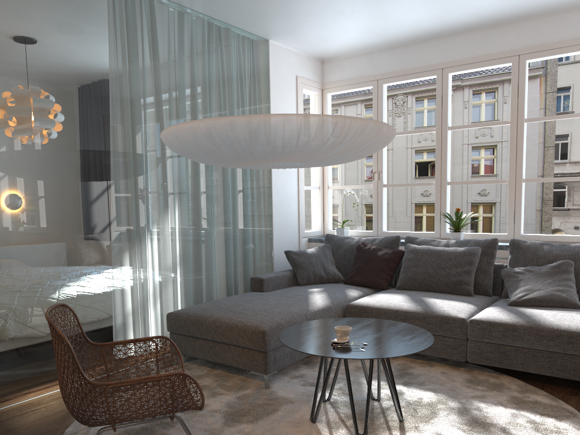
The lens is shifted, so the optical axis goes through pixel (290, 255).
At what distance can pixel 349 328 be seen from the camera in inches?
106

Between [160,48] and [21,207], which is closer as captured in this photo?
[21,207]

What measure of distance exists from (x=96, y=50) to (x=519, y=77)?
3.52 meters

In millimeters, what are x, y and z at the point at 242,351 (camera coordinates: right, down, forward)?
(-316, 643, 3344)

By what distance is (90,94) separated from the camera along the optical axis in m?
3.40

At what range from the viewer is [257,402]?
3.02m

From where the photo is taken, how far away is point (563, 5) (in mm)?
4132

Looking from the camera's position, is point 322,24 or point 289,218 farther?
point 289,218

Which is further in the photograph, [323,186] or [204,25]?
[323,186]

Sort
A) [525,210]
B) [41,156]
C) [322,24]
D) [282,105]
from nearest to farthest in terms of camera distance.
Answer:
1. [41,156]
2. [322,24]
3. [282,105]
4. [525,210]

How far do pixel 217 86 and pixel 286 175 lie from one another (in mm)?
1224

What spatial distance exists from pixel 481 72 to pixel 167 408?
204ft

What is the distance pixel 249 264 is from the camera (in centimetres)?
480

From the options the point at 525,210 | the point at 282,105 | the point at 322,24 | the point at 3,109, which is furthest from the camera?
the point at 525,210

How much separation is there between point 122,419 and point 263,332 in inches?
44.6

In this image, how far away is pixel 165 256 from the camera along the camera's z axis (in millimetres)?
3977

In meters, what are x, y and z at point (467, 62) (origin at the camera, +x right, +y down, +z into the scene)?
(1.66, -1.81, 4.70)

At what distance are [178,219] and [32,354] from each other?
58.1 inches

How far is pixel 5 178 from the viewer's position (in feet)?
9.78

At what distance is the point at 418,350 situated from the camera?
247cm

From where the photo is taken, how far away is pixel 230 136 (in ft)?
8.46

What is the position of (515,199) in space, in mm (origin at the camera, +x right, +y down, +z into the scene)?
(2058, -513, 4580)

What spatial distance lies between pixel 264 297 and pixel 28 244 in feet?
5.81
